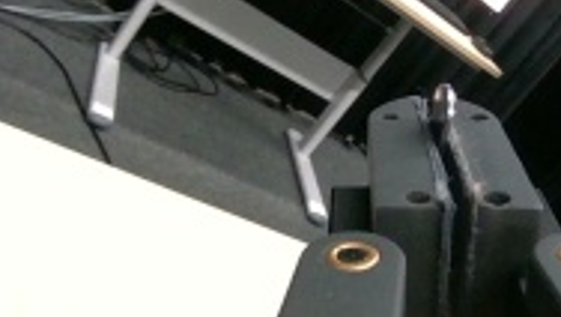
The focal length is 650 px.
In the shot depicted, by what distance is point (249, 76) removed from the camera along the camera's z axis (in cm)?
263.2

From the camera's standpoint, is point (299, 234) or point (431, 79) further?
point (431, 79)

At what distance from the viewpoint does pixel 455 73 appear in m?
2.635

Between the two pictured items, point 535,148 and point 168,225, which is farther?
point 535,148

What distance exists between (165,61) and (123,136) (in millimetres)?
600

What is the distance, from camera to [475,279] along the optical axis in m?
0.079

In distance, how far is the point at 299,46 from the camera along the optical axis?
7.224ft

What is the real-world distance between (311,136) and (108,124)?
756 mm

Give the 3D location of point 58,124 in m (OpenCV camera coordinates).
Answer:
(-0.558, -0.092, 1.739)

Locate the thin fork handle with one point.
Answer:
[443, 103]

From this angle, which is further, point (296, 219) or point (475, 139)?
point (296, 219)

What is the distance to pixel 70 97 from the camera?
185.5 centimetres

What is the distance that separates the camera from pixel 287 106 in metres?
2.714

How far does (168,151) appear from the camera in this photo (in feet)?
6.383

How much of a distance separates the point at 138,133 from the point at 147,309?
1540mm

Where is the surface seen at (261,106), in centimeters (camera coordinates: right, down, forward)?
(-6.9, -20.9, 258.0)

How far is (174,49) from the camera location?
8.186 feet

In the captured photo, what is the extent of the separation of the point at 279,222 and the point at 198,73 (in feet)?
2.528
